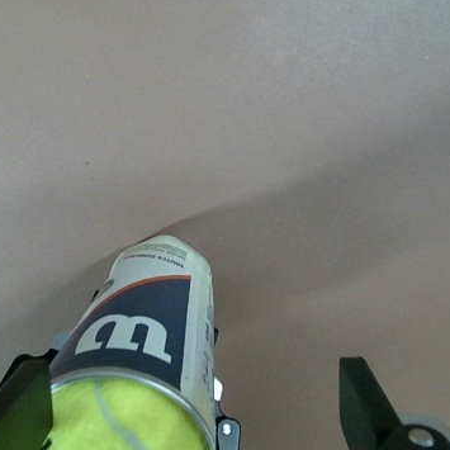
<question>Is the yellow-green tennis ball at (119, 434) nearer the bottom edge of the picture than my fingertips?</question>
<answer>Yes</answer>
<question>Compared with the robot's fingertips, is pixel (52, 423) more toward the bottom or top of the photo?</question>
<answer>Bottom</answer>
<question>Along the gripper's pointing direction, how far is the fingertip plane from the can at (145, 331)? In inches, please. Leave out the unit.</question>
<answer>1.0</answer>
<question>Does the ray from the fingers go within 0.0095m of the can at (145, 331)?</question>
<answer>No</answer>
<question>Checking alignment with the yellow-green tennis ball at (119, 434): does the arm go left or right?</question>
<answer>left</answer>
